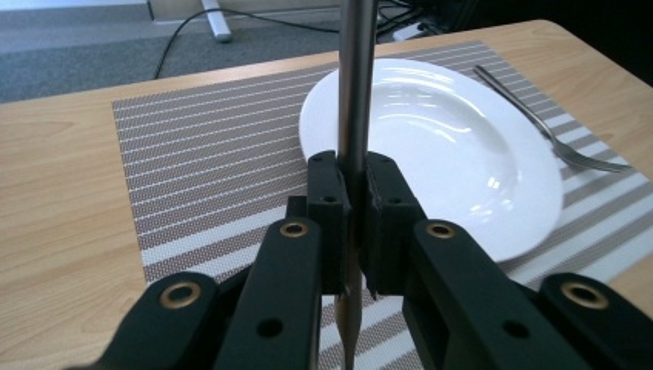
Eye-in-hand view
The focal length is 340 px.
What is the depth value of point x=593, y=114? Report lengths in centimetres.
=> 38.1cm.
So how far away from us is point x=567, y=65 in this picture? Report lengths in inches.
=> 17.4in.
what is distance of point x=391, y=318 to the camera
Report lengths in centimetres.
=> 21.2cm.
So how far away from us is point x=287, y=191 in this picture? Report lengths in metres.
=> 0.258m.
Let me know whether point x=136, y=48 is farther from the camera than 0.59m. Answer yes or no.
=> Yes.
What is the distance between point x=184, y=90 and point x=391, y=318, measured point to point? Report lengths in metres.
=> 0.264m.
